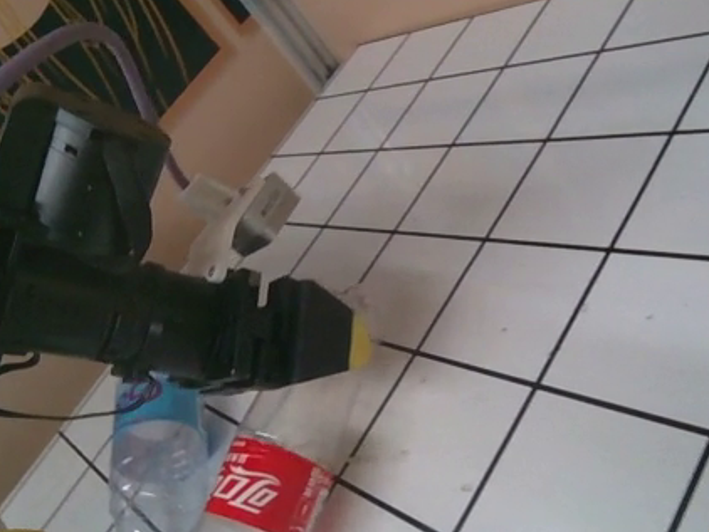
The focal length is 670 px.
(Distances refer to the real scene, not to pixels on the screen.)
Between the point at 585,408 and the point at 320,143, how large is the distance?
501 mm

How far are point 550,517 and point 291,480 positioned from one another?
13.7 centimetres

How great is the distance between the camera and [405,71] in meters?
0.755

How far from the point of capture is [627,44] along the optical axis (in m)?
0.534

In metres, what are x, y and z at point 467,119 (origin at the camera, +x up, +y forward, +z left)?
(0.131, 0.608, -0.102)

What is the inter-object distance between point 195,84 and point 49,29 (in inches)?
6.87

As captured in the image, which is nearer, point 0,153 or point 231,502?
point 0,153

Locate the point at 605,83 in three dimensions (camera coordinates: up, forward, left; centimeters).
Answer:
(14.0, 51.8, -19.4)

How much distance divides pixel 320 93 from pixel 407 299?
18.13 inches

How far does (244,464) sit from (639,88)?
15.10 inches

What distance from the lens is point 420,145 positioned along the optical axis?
2.058 feet

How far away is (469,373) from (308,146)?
1.459 ft

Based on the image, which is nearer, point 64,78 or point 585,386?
point 585,386

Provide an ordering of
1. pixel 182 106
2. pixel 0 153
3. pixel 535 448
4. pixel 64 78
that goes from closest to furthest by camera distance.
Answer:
pixel 0 153 < pixel 535 448 < pixel 64 78 < pixel 182 106

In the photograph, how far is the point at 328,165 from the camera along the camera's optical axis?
720mm

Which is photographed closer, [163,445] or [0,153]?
[0,153]

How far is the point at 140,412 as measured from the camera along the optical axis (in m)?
0.485

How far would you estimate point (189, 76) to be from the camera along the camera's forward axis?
33.42 inches

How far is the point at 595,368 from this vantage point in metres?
0.357

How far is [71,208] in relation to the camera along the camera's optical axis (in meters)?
0.294

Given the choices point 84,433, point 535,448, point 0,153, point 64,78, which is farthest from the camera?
point 64,78

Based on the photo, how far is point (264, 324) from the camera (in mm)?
358

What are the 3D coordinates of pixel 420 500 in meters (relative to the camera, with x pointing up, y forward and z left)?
(-0.134, 0.368, -0.038)
